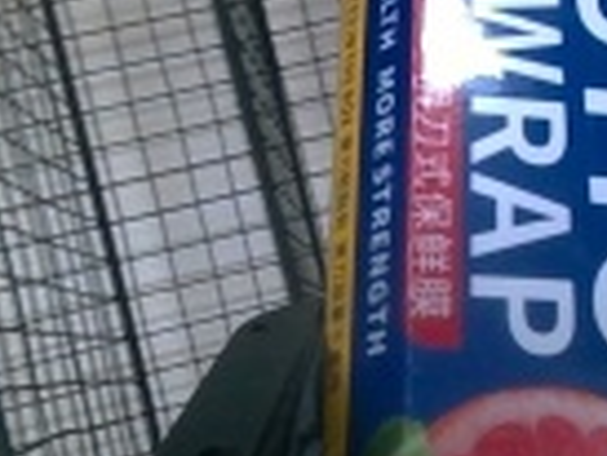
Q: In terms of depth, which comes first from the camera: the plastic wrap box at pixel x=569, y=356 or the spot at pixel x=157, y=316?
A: The plastic wrap box at pixel x=569, y=356.
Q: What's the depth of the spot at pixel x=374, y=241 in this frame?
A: 3.5 inches.
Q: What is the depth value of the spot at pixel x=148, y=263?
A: 14.5 inches.
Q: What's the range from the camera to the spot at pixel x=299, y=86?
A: 14.6 inches.
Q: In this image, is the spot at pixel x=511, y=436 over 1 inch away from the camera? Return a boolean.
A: True
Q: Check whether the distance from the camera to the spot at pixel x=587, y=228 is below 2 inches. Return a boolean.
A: False
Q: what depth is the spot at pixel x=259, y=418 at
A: 3.2 inches.
